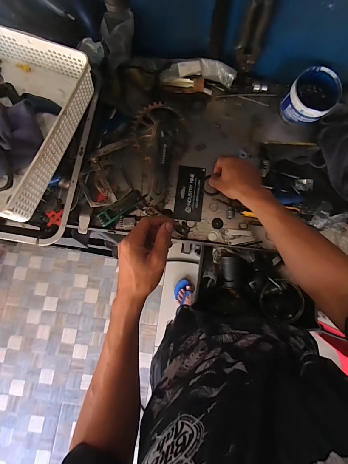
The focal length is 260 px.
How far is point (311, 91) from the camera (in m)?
0.551
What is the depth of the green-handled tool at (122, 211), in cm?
56.8
